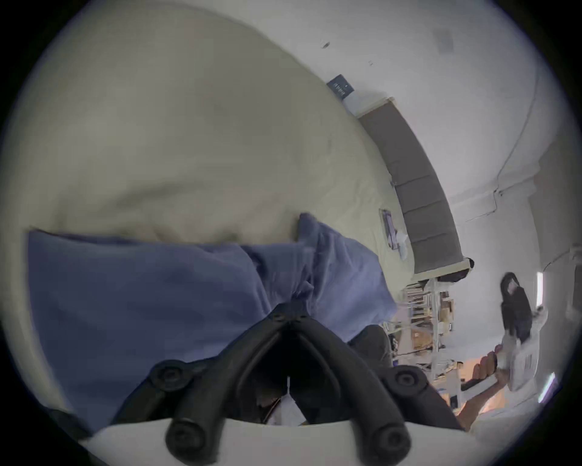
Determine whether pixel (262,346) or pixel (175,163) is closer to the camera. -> pixel (262,346)
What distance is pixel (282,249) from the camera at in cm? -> 17.0 cm
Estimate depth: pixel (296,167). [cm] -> 24.6 cm
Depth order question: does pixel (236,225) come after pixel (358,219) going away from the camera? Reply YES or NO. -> NO
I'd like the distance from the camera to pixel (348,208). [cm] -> 34.6 cm
